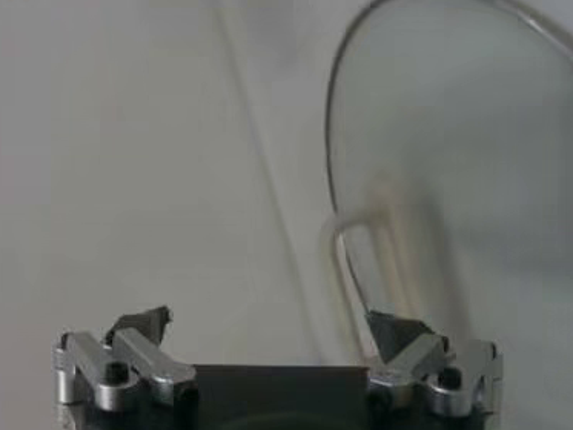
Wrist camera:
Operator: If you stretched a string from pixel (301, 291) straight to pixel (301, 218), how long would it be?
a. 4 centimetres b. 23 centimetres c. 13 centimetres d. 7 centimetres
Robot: c
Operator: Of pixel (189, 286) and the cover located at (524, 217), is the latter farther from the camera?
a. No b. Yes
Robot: a
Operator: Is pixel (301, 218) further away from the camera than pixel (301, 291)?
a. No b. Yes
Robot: a
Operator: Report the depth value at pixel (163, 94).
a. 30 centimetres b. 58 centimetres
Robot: b
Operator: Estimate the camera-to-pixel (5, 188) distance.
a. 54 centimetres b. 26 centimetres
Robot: a
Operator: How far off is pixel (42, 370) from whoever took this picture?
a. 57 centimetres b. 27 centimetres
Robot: a
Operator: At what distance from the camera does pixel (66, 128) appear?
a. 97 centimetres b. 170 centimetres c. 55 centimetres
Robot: c
